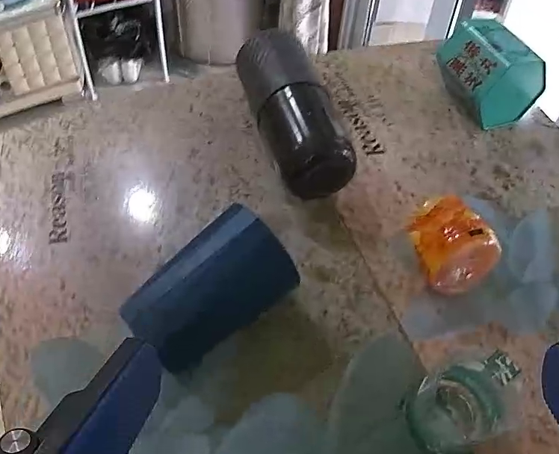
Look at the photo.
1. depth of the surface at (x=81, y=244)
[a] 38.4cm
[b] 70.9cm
a
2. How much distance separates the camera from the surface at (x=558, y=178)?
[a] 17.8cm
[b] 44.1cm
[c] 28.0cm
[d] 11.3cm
b
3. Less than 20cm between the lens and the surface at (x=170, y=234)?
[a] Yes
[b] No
b
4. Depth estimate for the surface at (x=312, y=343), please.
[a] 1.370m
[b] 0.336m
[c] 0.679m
b
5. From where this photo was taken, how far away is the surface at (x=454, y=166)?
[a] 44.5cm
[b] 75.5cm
a
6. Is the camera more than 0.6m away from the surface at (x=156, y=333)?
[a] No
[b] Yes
a
